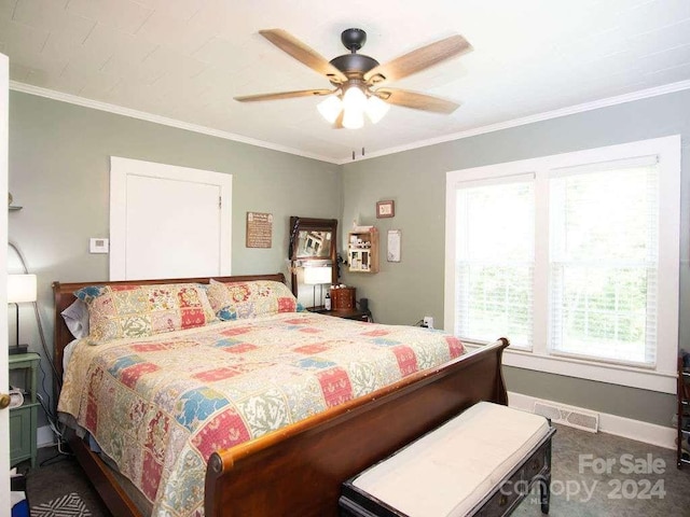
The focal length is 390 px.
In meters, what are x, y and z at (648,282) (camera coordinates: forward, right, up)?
(2.86, 2.22, -0.18)

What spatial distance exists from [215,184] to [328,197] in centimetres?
152

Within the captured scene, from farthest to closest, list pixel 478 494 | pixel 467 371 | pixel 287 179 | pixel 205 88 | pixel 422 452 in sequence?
pixel 287 179, pixel 205 88, pixel 467 371, pixel 422 452, pixel 478 494

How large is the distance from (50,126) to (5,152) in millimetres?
2164

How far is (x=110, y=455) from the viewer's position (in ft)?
6.11

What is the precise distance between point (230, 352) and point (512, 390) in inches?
103

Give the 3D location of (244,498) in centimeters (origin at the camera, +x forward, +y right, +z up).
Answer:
(122, -31, -75)

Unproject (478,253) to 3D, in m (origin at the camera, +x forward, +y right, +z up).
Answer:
(3.79, 1.29, 0.05)

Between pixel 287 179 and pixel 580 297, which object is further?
pixel 287 179

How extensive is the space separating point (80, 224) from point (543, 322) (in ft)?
12.6

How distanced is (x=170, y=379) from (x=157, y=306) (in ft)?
4.19

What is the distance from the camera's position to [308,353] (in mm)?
2125

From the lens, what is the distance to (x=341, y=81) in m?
1.97

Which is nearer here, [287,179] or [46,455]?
[46,455]

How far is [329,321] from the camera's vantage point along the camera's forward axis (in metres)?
3.23

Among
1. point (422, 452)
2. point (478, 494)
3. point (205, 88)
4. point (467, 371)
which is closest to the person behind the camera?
point (478, 494)

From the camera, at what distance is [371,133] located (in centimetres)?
387

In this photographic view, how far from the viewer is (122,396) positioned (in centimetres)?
183

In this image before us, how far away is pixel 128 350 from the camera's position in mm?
2213

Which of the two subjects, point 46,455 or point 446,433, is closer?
point 446,433

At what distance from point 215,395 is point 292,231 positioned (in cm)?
304

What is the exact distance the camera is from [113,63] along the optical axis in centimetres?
244

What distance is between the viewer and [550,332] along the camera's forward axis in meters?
3.31
